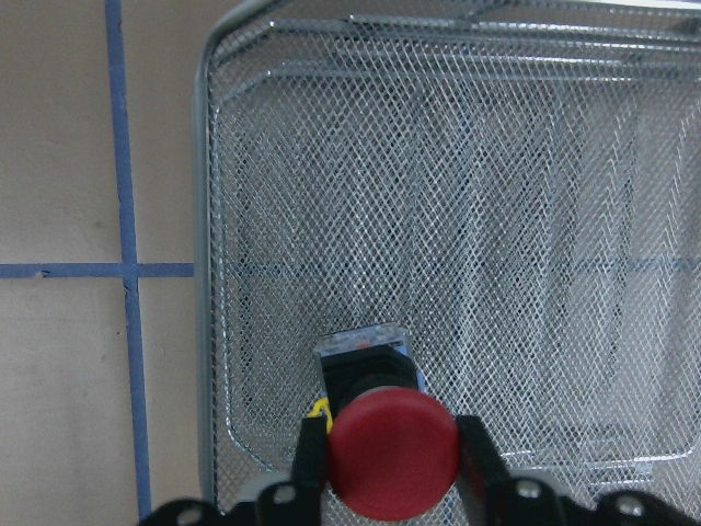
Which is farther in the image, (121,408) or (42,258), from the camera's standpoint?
(121,408)

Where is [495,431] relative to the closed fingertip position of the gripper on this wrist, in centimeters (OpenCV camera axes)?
(8.3, 5.5, 18.1)

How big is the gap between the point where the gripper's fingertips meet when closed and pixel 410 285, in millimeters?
191

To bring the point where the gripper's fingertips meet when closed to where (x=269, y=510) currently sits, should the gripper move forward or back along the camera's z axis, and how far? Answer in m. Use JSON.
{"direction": "back", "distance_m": 0.053}

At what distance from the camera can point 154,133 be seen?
1.117ft

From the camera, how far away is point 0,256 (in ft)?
1.125

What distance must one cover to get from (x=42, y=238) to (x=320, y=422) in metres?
0.287

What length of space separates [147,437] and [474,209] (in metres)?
0.290

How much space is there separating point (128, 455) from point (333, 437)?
0.308 metres

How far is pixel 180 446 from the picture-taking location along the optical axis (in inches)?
15.00

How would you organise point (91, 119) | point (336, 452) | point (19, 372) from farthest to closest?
point (19, 372)
point (91, 119)
point (336, 452)

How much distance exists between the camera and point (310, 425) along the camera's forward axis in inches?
5.85

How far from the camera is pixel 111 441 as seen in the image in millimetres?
374

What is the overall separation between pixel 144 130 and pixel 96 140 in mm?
31

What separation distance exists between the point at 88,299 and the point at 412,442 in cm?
30.1

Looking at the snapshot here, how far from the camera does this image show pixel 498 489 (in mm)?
115

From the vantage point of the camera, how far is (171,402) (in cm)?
37.5

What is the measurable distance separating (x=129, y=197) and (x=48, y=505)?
0.242 metres

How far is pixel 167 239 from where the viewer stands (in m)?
0.354

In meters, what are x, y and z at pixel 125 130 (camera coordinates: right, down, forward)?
(-0.155, -0.086, 0.338)

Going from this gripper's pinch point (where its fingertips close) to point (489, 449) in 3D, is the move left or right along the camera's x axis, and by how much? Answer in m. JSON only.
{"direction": "right", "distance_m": 0.024}

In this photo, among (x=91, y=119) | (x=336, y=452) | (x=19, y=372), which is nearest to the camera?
(x=336, y=452)

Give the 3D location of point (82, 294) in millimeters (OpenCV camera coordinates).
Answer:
(-192, 24, 353)

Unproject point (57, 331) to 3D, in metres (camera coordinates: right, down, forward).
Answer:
(-0.211, 0.051, 0.356)

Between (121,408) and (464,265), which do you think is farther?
(121,408)

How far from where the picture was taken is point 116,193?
34.5 centimetres

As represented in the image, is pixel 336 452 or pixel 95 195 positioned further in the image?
pixel 95 195
